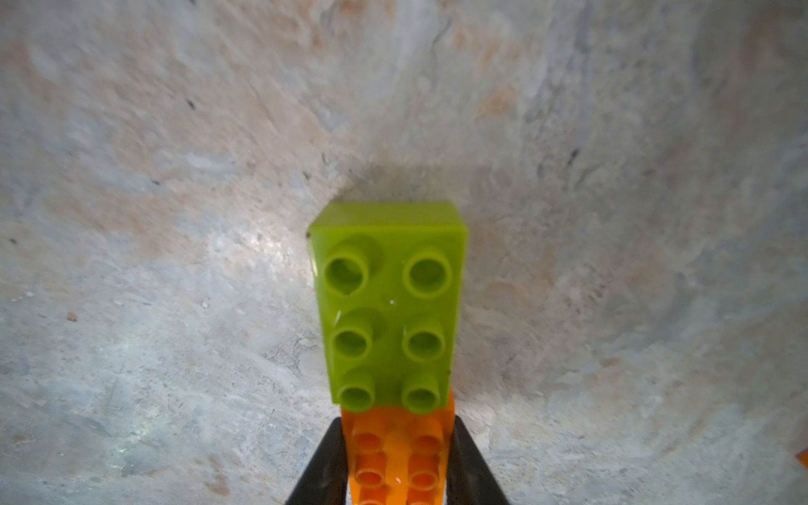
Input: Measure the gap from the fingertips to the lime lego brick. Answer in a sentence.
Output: The Euclidean distance from the gripper fingertips to the lime lego brick is 5.6 centimeters.
